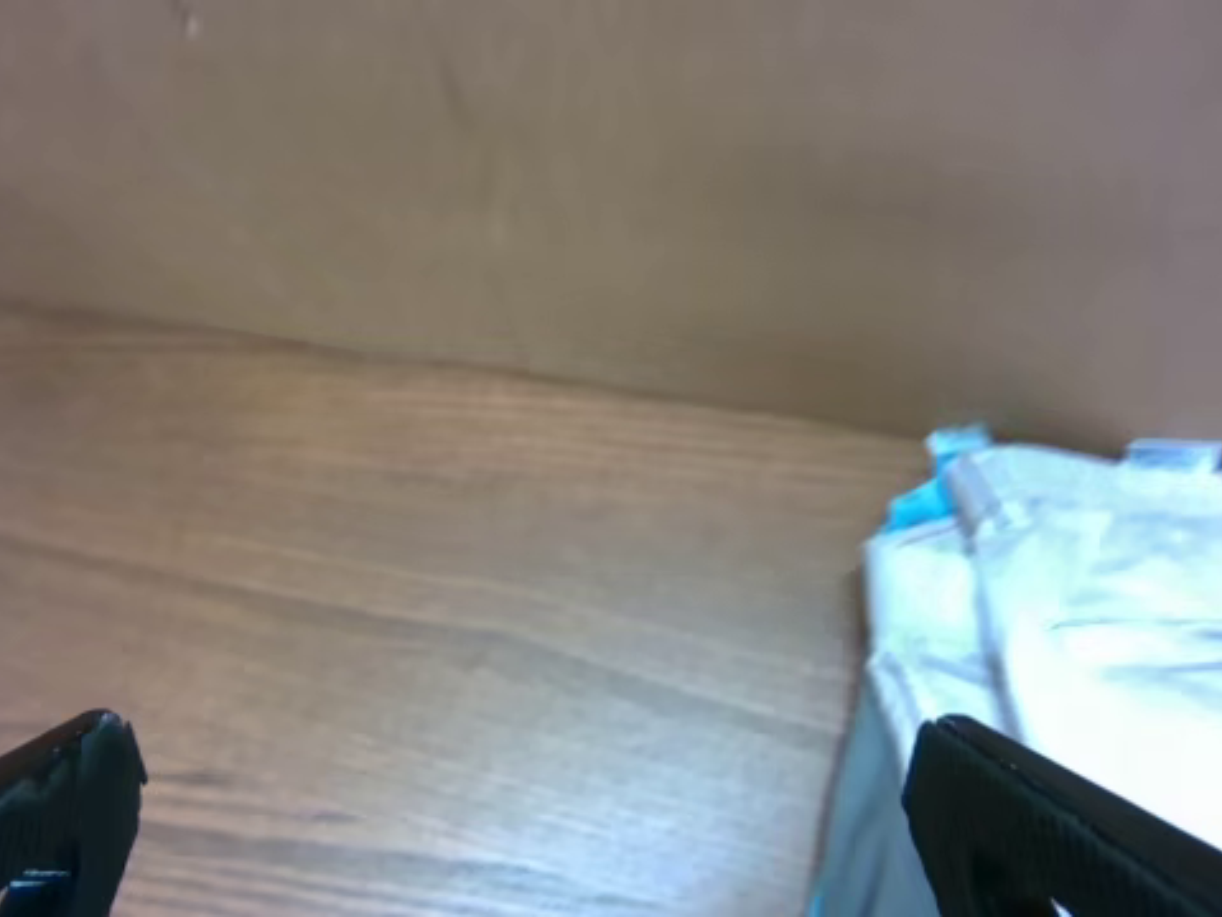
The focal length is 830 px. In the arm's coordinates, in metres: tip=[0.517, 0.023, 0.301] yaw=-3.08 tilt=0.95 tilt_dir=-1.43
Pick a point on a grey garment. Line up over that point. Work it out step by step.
Grey garment: at (871, 877)
Spot straight below the gripper: (601, 883)
Error right in the image ≈ 0.103 m
Error up in the image ≈ 0.001 m
Image right, in the arm's axes = (cos(yaw), sin(yaw)) = (cos(-3.08), sin(-3.08)) = (-0.998, -0.062)
Image up, in the arm's axes = (-sin(yaw), cos(yaw)) = (0.062, -0.998)
Move = error right · image right + error up · image up = 0.103 · (-0.998, -0.062) + 0.001 · (0.062, -0.998) = (-0.103, -0.007) m
New position = tip + move = (0.517, 0.023) + (-0.103, -0.007) = (0.414, 0.016) m
Distance to move = √((-0.103)² + (-0.007)²) = 0.103 m
Lined up before moving (within 0.02 m)? 0.103 ≥ 0.02, so no
